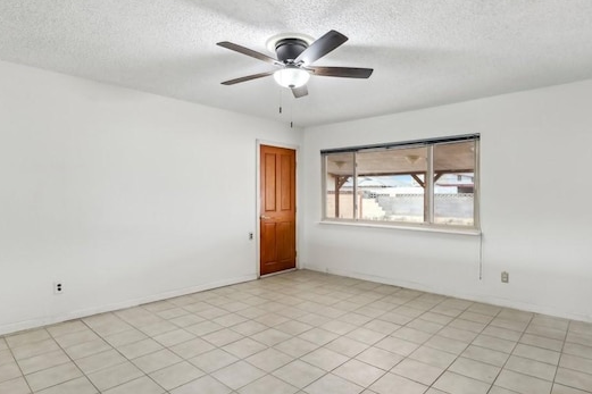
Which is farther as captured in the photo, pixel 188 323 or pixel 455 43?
pixel 188 323

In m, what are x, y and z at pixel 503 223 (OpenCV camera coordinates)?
(2.39, 0.30, 4.07)

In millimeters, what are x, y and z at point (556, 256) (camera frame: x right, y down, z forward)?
(2744, 621, 3748)

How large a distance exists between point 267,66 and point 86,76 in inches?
74.7

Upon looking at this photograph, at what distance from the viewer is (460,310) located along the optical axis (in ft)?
13.0

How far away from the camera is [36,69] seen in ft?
10.8

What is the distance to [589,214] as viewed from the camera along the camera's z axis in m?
3.56

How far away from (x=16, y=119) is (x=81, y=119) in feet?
1.76

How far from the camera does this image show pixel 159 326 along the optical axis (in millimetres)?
3430

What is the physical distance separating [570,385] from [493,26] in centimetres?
250

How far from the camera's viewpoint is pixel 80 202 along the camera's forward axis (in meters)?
3.59

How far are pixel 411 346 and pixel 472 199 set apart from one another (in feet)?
7.35

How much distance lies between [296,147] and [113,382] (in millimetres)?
4273

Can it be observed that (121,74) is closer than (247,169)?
Yes

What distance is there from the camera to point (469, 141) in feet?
14.3

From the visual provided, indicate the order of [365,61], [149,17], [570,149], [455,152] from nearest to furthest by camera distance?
[149,17] → [365,61] → [570,149] → [455,152]

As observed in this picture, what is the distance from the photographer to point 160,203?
4241 millimetres

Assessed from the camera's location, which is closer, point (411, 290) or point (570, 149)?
point (570, 149)

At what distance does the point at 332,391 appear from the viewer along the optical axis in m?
2.34

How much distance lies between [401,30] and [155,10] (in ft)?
5.46

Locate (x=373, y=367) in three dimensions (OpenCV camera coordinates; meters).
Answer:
(0.58, 1.28, 2.67)

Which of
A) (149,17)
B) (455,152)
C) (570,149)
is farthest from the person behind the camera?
(455,152)

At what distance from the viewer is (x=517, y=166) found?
3.96m
